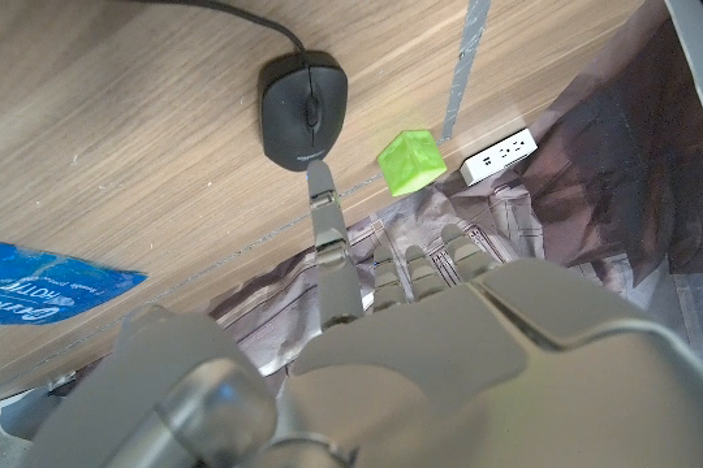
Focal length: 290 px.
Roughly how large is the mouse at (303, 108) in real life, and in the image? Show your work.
True span: about 7.7 cm
Opposite edges: (303, 51), (303, 170)
Span in the image = 170 - 51 = 119 px
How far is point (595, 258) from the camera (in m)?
0.63
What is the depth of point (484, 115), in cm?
41.0
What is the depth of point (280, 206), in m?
0.38
